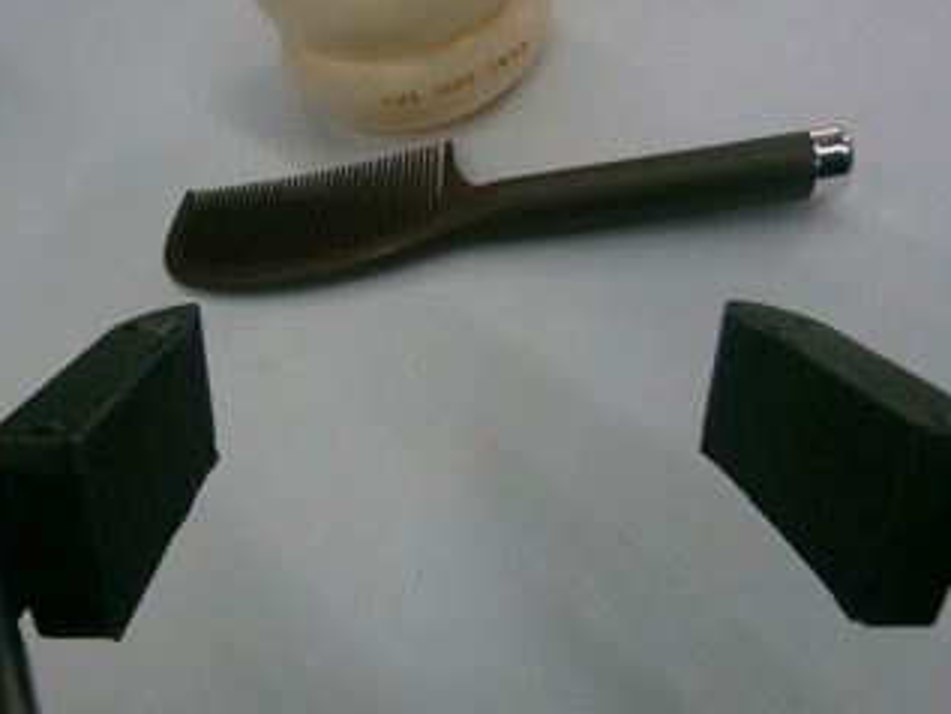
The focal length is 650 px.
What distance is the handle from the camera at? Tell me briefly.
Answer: The depth is 17.8 cm.
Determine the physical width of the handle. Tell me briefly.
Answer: About 1.7 cm, judging by the image.
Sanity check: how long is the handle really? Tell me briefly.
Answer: 11.3 cm end to end.
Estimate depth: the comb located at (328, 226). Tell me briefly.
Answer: Around 22.2 cm.
